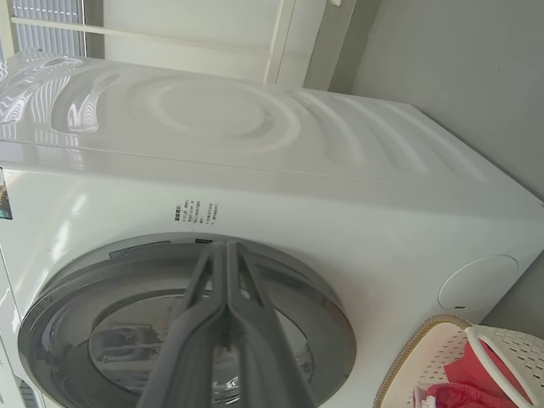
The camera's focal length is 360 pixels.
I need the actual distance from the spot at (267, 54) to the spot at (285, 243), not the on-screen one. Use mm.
I get 978mm.

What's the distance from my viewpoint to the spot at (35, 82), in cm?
Estimated at 51.5cm.

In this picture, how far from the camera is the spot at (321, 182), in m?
Estimated at 0.427m.

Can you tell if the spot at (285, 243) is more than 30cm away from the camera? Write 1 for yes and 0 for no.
1

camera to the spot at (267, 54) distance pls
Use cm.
Around 123.7cm.

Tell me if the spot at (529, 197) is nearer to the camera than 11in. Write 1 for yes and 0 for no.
0

